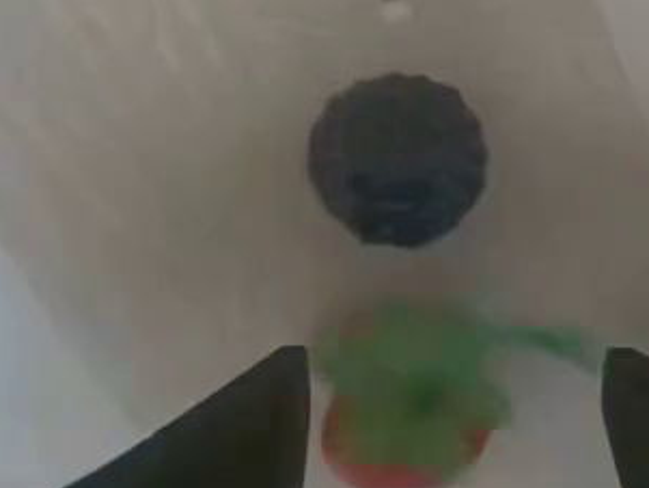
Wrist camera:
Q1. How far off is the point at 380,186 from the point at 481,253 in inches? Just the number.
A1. 0.8

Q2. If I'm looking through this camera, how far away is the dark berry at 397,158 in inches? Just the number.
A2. 3.8

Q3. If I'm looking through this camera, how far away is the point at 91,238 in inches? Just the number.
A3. 4.5

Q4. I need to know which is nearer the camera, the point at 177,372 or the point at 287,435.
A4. point at 287,435

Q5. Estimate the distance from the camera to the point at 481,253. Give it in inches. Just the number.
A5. 4.1

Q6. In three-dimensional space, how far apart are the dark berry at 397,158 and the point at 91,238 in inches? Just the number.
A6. 2.0

